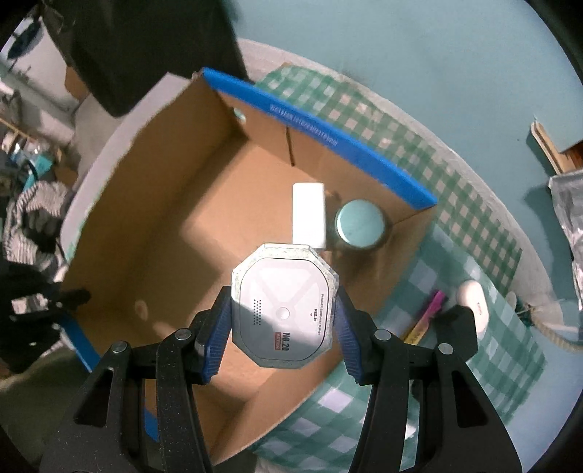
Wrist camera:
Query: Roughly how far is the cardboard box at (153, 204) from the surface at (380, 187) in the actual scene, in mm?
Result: 227 millimeters.
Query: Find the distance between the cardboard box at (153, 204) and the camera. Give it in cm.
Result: 22.0 centimeters.
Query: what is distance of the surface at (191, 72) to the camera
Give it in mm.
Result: 636 millimeters.
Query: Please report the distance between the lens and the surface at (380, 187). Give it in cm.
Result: 15.7 centimeters.
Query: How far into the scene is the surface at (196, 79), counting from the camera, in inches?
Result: 6.2 inches.
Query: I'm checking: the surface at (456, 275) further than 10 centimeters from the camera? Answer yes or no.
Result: Yes.
